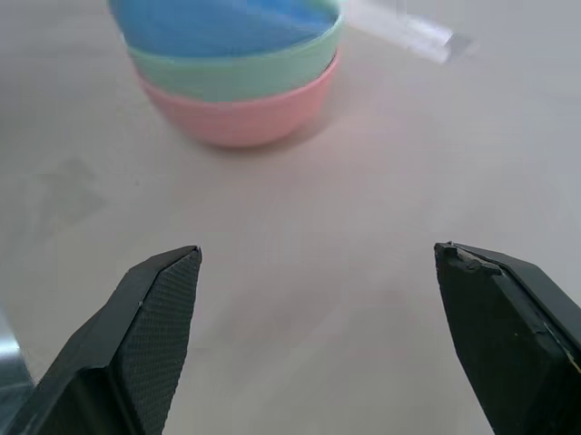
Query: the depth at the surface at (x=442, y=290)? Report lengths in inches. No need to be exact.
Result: The surface at (x=442, y=290) sits about 4 inches away.
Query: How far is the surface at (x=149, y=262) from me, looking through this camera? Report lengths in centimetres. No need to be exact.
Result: Its depth is about 8 centimetres.
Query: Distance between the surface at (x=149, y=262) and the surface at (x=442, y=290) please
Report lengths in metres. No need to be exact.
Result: I'd say 0.08 metres.
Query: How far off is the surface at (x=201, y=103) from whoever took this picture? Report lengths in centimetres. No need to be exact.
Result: I'd say 19 centimetres.
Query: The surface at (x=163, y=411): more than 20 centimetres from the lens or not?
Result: nope
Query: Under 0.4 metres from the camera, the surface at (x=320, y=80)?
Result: yep
